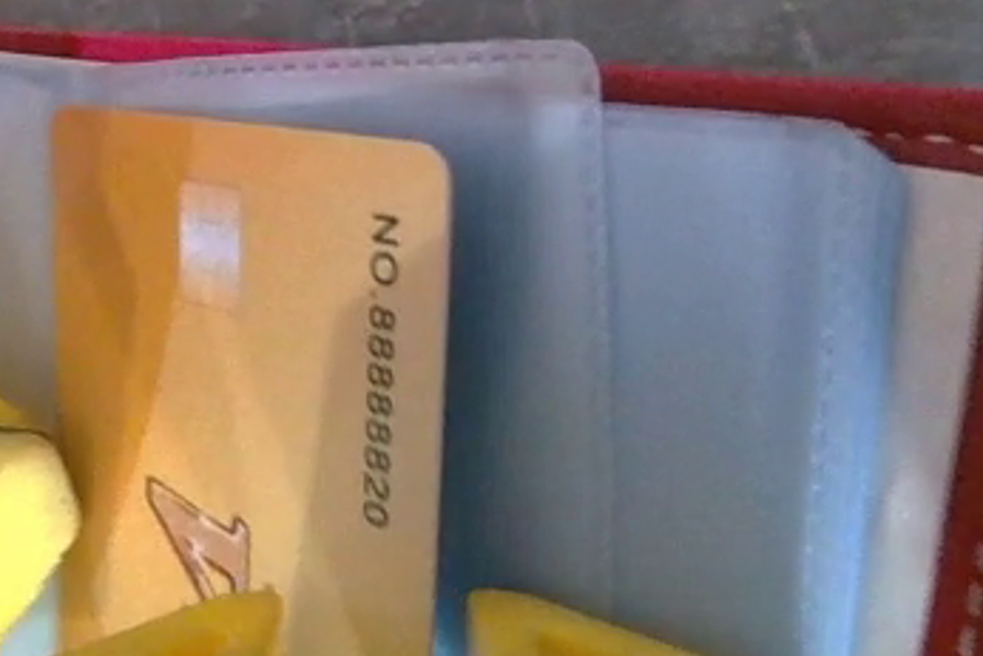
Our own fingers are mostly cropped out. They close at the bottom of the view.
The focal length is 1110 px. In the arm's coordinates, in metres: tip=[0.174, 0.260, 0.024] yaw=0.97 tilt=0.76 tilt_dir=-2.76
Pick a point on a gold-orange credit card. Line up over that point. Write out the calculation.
Gold-orange credit card: pixel (254, 350)
Going straight down, the gripper lands at: (382, 644)
Offset right in the image ≈ -0.010 m
Offset up in the image ≈ 0.025 m
Image right, in the arm's axes = (cos(yaw), sin(yaw)) = (cos(0.97), sin(0.97)) = (0.565, 0.825)
Image up, in the arm's axes = (-sin(yaw), cos(yaw)) = (-0.825, 0.565)
Move = offset right · image right + offset up · image up = -0.010 · (0.565, 0.825) + 0.025 · (-0.825, 0.565) = (-0.026, 0.006) m
Target = tip + move = (0.174, 0.260) + (-0.026, 0.006) = (0.148, 0.266) m
Length of the move = √((-0.026)² + 0.006²) = 0.027 m
Lined up already (within 0.02 m)? 0.027 ≥ 0.02, so no
